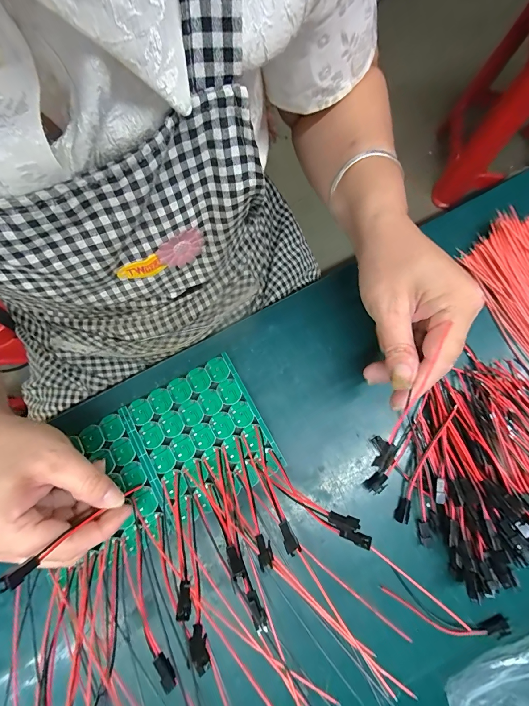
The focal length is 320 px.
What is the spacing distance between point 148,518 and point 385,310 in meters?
0.238

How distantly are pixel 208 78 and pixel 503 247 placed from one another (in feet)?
0.949

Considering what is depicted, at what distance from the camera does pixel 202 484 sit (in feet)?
0.841

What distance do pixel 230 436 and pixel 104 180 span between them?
198 mm

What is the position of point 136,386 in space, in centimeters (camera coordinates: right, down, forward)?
(-11.6, 3.0, 28.8)

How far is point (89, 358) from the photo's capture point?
400 mm

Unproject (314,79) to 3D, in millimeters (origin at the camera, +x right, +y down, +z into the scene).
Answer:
(39, -212, 246)

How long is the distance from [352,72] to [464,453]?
0.321 metres

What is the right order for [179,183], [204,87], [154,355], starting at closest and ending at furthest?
[204,87] → [179,183] → [154,355]

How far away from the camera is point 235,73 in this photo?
17.0 centimetres

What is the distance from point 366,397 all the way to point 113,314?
0.261 m

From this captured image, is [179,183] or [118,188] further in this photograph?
[179,183]

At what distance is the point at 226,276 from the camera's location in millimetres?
363

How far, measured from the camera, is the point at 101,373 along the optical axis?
1.311 ft

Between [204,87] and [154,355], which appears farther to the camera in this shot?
[154,355]

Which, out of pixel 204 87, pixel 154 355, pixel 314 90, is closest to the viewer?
pixel 204 87

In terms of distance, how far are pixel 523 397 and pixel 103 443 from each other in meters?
0.346

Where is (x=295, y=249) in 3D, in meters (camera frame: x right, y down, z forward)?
(0.044, -0.145, 0.445)

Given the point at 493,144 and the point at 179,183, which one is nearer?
the point at 179,183

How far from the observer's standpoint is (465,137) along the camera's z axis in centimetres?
101.8

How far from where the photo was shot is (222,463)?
26.1 centimetres

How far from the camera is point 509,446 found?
249 mm

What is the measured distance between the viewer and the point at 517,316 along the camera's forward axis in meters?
0.292
